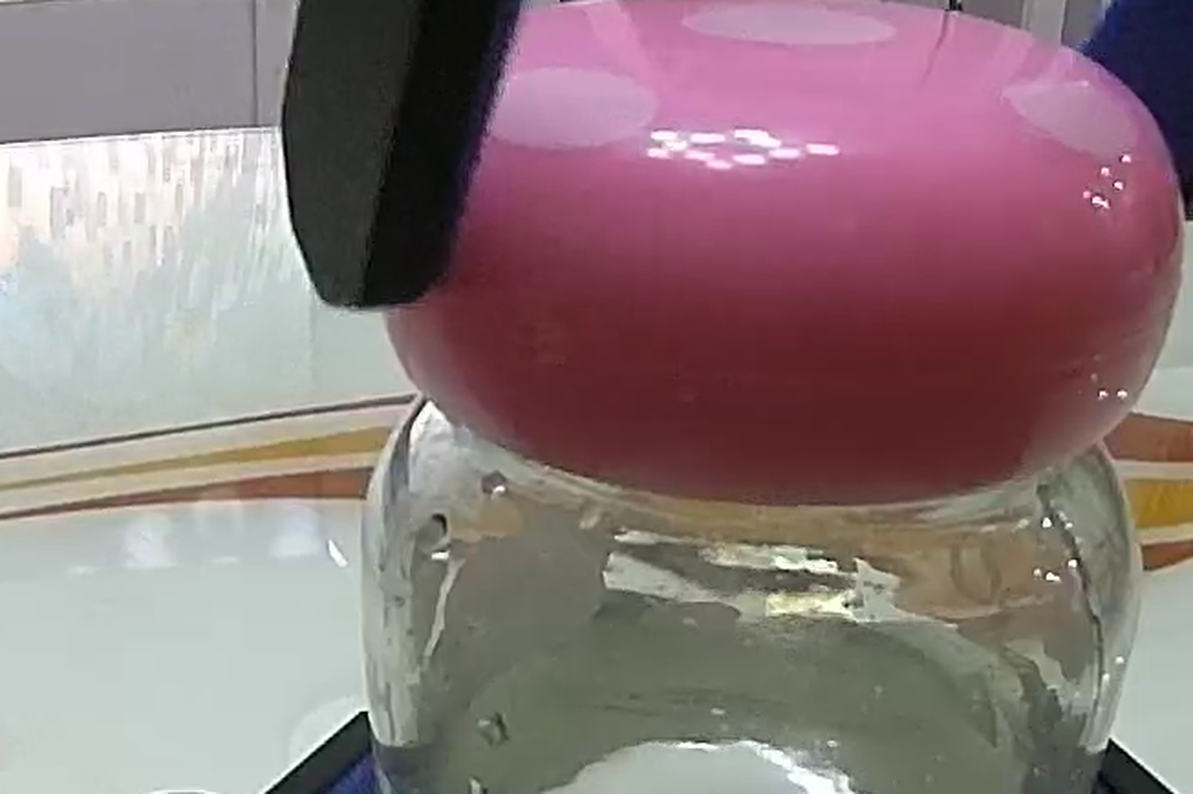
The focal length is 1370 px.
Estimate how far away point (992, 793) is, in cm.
9.3
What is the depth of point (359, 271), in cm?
7.6
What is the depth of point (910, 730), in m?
0.089
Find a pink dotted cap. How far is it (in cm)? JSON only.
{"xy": [765, 246], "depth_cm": 7.0}
